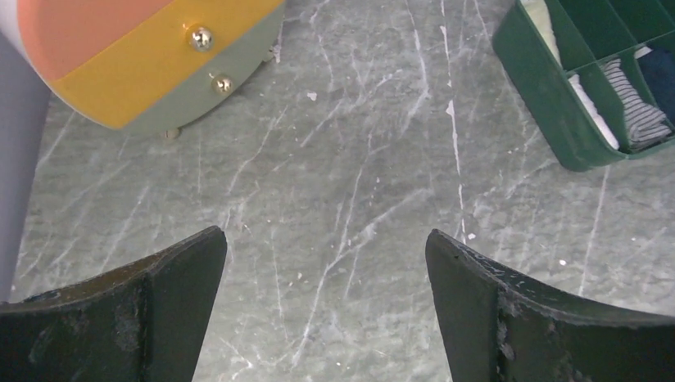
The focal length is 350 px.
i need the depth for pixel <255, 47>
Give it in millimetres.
390
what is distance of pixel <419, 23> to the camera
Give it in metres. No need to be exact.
0.48
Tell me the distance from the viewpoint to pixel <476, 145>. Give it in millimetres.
444
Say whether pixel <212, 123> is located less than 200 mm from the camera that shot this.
No.
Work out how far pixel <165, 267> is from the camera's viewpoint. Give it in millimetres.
98
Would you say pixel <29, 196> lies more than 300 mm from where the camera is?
Yes.
